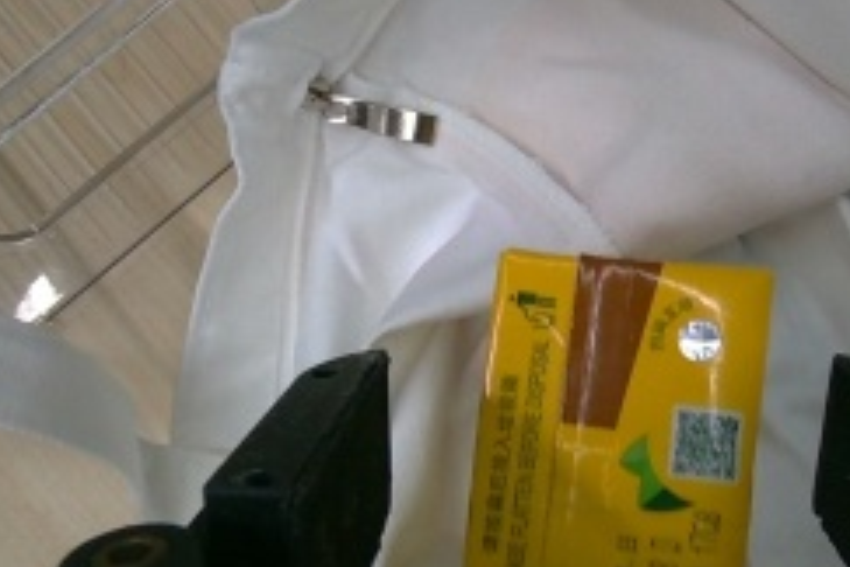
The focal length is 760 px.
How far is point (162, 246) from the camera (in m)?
0.224
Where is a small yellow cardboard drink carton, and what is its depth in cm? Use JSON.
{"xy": [610, 495], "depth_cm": 10.4}
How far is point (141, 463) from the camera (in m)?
0.183
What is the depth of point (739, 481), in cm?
10.4
